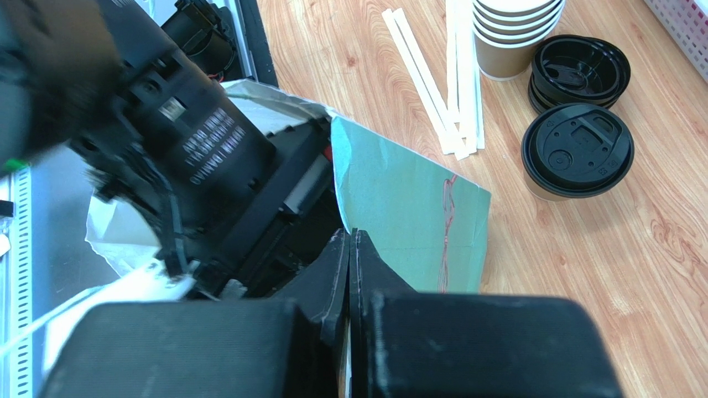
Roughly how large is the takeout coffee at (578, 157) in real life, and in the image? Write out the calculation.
Real span ~ 8.5 cm
Endpoints: (573, 103), (583, 197)
Apparent span = sqrt((583 - 573)**2 + (197 - 103)**2) = 95 px
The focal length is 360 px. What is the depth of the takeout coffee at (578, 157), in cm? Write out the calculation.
Distance from the camera = focal length * real span / apparent span = 360 * 8.5 / 95 = 32.2 cm
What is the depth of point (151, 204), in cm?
13.7
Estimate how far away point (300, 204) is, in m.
0.150
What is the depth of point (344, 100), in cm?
50.5
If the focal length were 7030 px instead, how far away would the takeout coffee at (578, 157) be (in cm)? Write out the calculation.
Distance from the camera = focal length * real span / apparent span = 7030 * 8.5 / 95 = 629.0 cm
